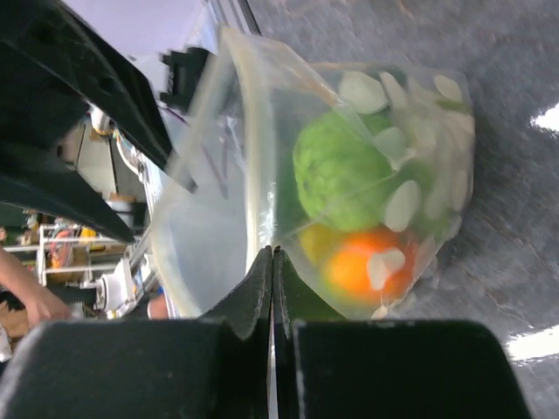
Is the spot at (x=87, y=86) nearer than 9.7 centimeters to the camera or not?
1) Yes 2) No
2

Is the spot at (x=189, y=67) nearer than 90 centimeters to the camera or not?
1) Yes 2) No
1

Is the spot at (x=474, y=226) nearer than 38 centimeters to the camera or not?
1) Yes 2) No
1

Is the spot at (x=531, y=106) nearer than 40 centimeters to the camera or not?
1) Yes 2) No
1

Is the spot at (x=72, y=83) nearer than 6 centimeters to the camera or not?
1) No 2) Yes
1

